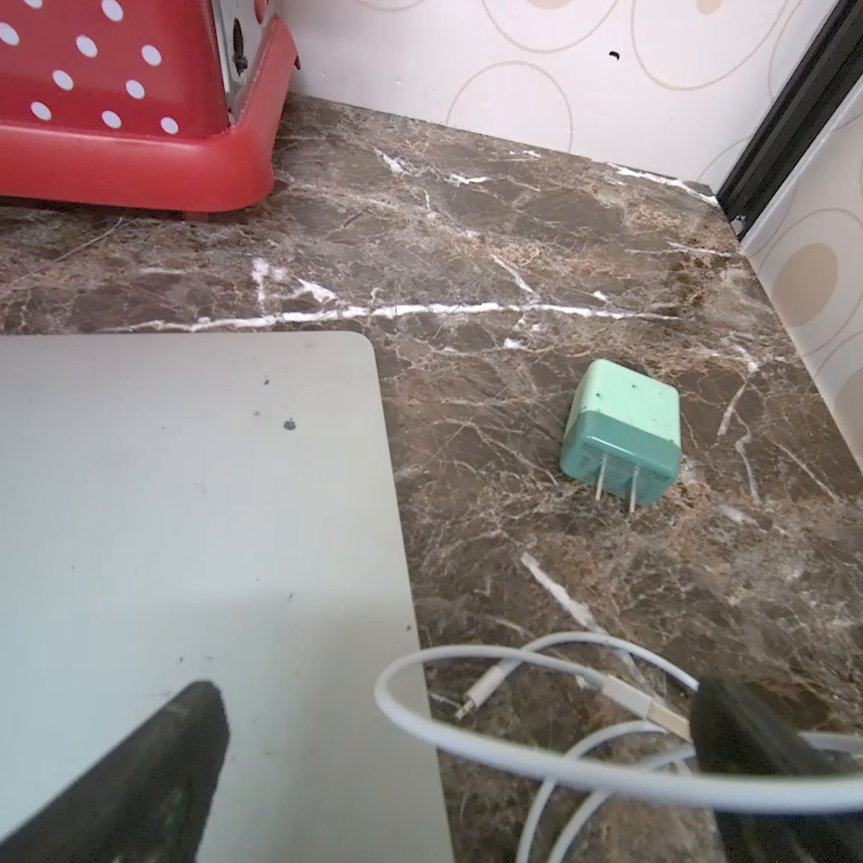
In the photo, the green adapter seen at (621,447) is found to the right of the gripper.
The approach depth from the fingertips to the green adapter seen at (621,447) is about 4 inches.
